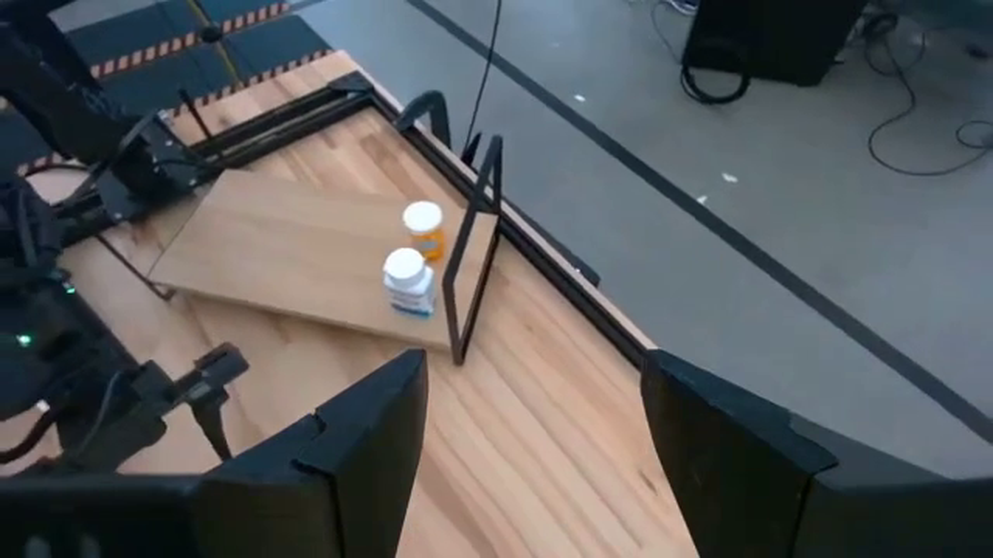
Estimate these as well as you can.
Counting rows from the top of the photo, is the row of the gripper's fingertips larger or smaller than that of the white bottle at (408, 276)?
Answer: larger
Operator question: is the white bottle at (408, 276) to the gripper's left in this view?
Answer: yep
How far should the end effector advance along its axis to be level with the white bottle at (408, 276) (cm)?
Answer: 39.0 cm
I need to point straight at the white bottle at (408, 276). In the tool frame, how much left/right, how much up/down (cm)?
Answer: 9.6 cm to the left, 12.2 cm down
